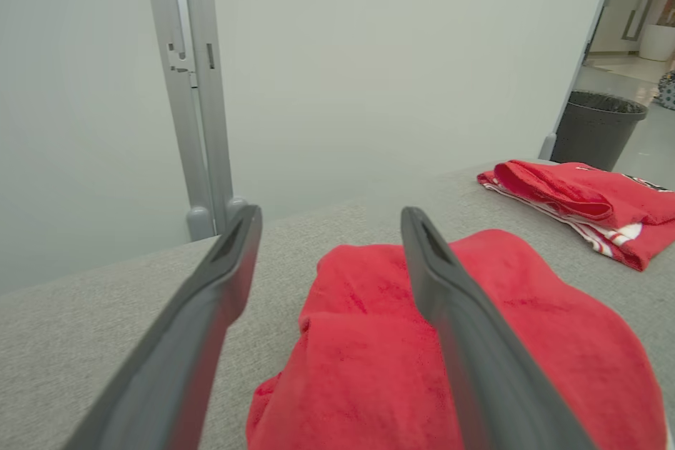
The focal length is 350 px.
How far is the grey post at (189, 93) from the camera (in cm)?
50.3
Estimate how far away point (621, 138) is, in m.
1.137
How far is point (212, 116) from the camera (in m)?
0.555
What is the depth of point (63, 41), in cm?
42.4
